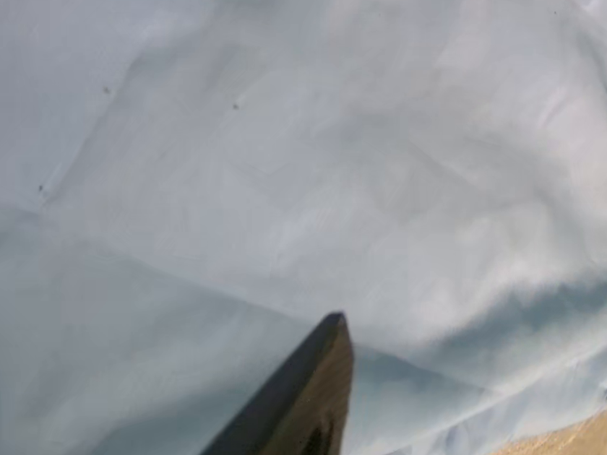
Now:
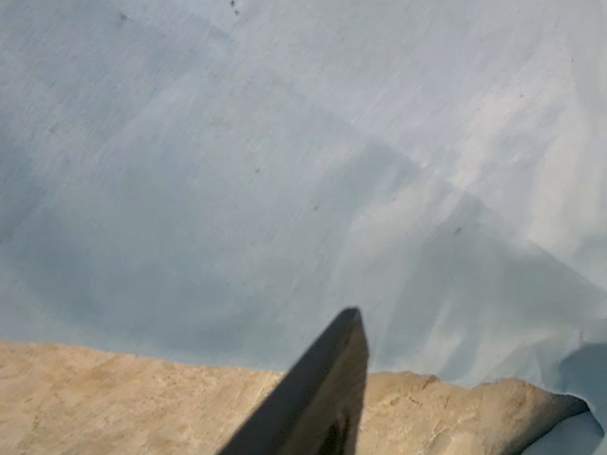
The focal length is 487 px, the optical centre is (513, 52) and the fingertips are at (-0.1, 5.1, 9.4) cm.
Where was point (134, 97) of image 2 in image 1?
out of view
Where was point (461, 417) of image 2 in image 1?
out of view
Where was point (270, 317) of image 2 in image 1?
out of view
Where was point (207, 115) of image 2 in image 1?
[20, 285]
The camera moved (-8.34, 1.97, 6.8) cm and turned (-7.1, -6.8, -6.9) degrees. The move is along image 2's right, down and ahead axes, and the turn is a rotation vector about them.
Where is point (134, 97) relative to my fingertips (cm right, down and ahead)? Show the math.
Same point in image 1: out of view, so can't triangulate
Depth: about 15.1 cm
Right of the camera = (x - centre x) * depth / focal length = (134 - 513) * 15.1 / 487 = -11.8 cm
Down from the camera = (y - centre y) * depth / focal length = (97 - 52) * 15.1 / 487 = 1.4 cm
Offset = (right, down, depth) - fingertips = (-11.8, 1.4, 15.1) - (-0.1, 5.1, 9.4) = (-11.7, -3.7, 5.7) cm
Between the fingers? no
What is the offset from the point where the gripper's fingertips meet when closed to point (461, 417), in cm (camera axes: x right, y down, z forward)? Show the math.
Same point in image 1: out of view, so can't triangulate
Depth: about 28.8 cm
Right of the camera: about -3.1 cm
Down from the camera: about 20.2 cm
Offset = (right, down, depth) - fingertips = (-3.1, 20.2, 28.8) - (-0.1, 5.1, 9.4) = (-3.0, 15.1, 19.4) cm
Between the fingers? no
